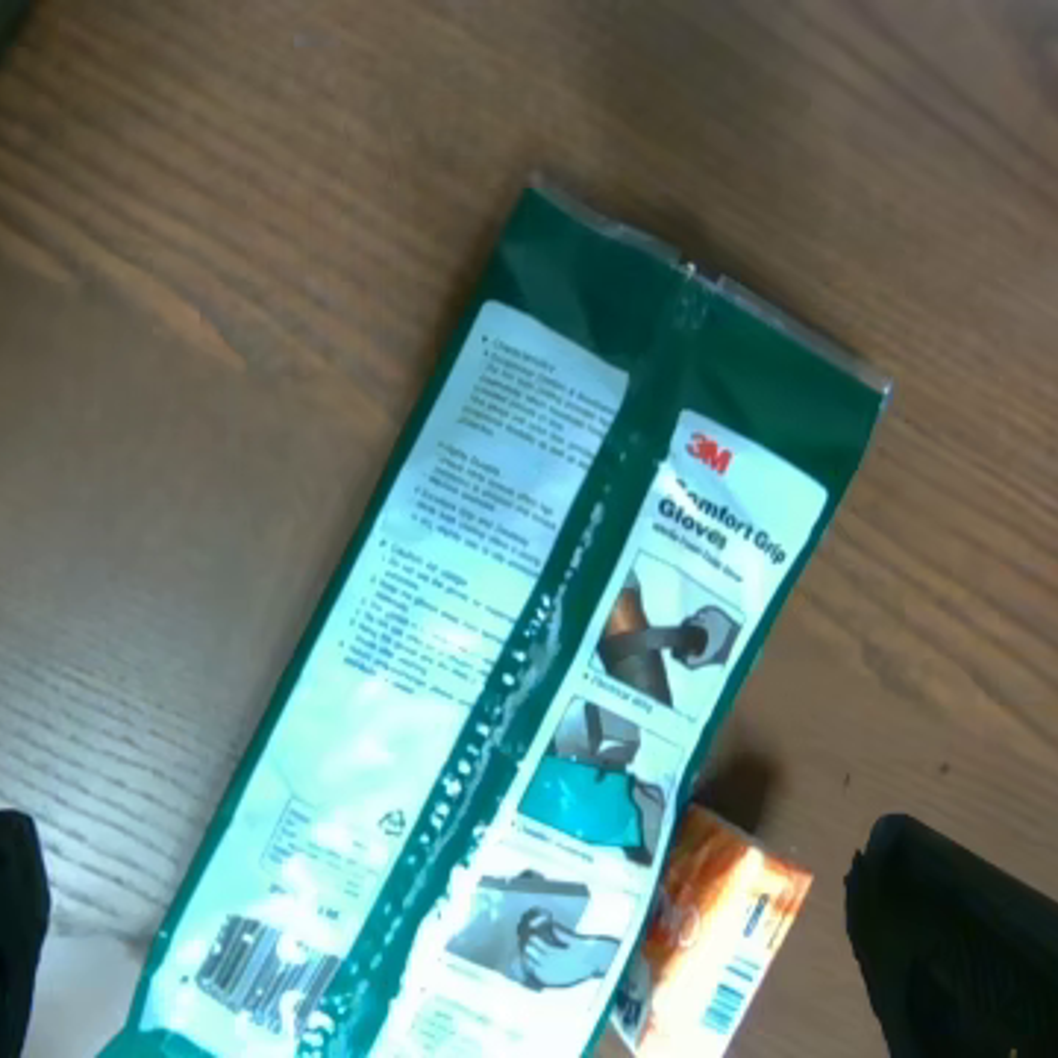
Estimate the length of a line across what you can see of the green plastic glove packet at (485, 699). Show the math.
Actual span ≈ 12.8 cm
Edge pixels: (315, 616), (685, 796)
Span in pixels = sqrt((685 - 315)^2 + (796 - 616)^2) = 411 px
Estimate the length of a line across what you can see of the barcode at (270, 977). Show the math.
Actual span ≈ 3.4 cm
Edge pixels: (213, 949), (316, 1000)
Span in pixels = sqrt((316 - 213)^2 + (1000 - 949)^2) = 115 px
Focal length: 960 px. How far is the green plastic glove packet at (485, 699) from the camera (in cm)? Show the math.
Distance from the camera = focal length * actual span / span in pixels = 960 * 12.8 / 411 = 29.9 cm
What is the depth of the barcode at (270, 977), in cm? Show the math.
Distance from the camera = focal length * actual span / span in pixels = 960 * 3.4 / 115 = 28.4 cm
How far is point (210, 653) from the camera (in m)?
0.317
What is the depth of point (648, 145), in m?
0.338
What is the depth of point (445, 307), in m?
0.328
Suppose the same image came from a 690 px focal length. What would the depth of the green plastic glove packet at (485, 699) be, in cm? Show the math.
Distance from the camera = focal length * actual span / span in pixels = 690 * 12.8 / 411 = 21.5 cm
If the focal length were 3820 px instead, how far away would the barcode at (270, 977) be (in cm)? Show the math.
Distance from the camera = focal length * actual span / span in pixels = 3820 * 3.4 / 115 = 112.9 cm
